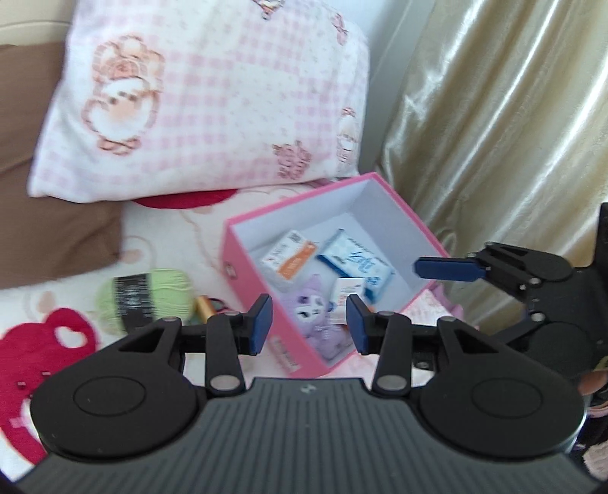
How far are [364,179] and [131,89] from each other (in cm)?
38.5

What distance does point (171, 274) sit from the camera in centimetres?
29.9

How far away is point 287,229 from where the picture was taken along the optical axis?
0.446 metres

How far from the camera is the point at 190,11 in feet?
0.872

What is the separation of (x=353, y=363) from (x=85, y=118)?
1.557 feet

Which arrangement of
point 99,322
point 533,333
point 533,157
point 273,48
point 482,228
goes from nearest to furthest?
point 533,333, point 99,322, point 273,48, point 533,157, point 482,228

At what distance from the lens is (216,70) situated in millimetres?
348

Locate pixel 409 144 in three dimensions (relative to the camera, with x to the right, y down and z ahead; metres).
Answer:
(0.299, -0.260, 0.762)

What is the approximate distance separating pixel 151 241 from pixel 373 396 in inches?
15.72

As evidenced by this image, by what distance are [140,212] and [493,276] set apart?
0.455 metres

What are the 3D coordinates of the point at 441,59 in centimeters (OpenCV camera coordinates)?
(35.1, -45.3, 57.2)

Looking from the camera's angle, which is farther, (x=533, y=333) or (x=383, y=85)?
(x=383, y=85)

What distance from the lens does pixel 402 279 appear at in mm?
498

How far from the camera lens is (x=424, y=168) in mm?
807

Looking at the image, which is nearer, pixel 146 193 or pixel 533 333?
pixel 533 333

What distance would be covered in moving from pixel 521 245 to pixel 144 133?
0.839 m

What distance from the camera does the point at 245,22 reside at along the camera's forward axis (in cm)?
34.1

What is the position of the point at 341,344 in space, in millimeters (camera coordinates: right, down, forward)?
(48, 149, 362)

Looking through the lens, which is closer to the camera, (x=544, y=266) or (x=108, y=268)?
(x=544, y=266)

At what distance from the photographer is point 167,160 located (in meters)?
0.334

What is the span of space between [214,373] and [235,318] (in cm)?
4.0

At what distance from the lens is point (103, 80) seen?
0.227m

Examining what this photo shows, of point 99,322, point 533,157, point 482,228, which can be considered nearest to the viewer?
point 99,322
